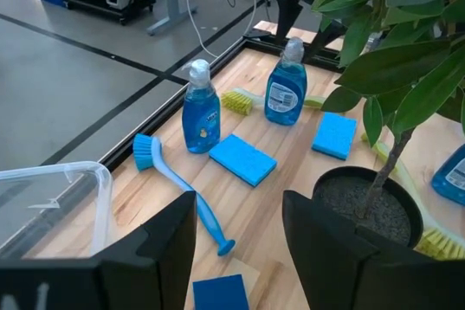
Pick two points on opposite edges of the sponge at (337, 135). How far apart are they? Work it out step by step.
True span ≈ 6.3 cm
Edge pixels: (318, 129), (351, 140)
Apparent span = sqrt((351 - 318)^2 + (140 - 129)^2) = 35 px
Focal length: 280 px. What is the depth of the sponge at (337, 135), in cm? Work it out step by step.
Distance = focal length * true span / apparent span = 280 * 6.3 / 35 = 50.4 cm
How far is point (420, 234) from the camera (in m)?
0.302
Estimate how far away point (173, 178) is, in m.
0.453
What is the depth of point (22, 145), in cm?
170.8
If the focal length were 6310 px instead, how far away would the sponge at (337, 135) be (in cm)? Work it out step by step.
Distance = focal length * true span / apparent span = 6310 * 6.3 / 35 = 1135.8 cm
